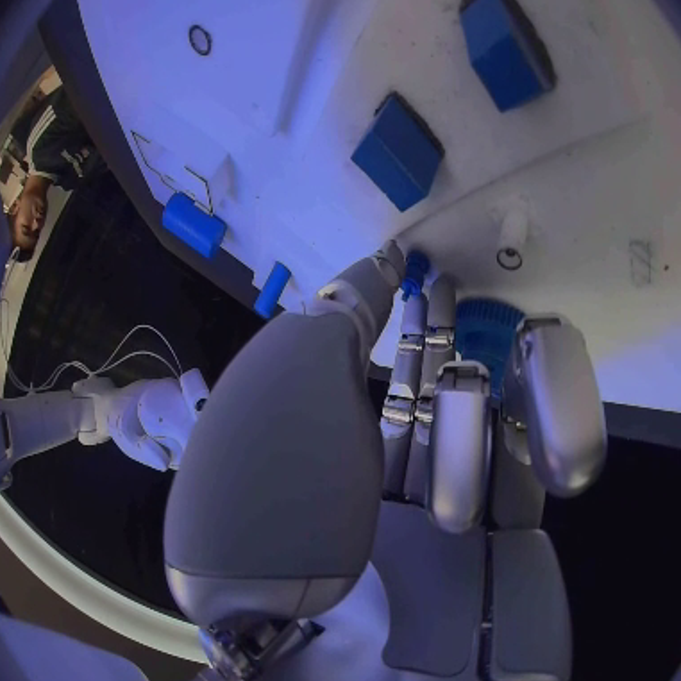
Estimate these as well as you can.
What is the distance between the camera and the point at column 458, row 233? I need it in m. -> 0.104
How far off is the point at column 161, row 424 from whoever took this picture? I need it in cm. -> 28.0
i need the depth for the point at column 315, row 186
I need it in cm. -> 12.2
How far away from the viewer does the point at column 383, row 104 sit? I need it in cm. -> 7.2
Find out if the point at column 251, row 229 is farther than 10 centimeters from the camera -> Yes
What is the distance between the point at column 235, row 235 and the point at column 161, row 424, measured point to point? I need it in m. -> 0.234
